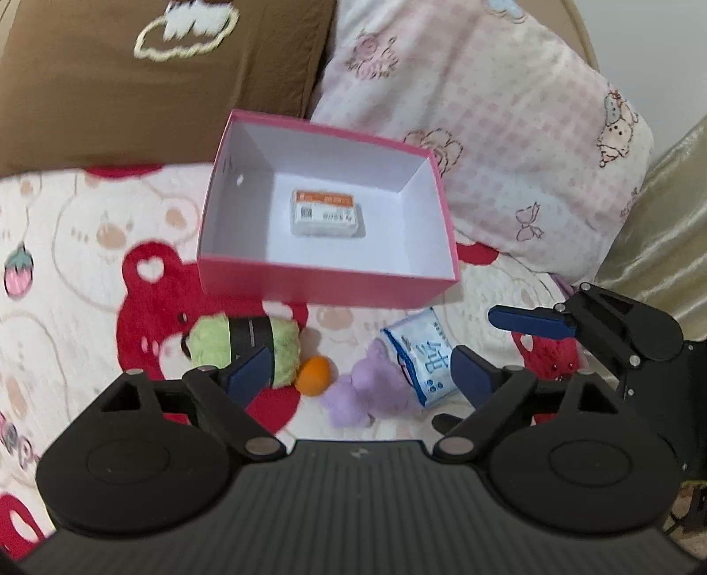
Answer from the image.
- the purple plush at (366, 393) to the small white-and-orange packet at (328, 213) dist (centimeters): 23
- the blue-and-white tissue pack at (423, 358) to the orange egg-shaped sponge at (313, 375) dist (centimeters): 14
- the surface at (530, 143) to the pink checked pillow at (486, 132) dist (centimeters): 8
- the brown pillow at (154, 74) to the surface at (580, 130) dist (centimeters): 62
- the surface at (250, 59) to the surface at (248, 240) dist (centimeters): 24
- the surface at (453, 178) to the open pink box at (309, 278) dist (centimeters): 30
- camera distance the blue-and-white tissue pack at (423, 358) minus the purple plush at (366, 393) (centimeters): 5
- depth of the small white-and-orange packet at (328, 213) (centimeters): 43
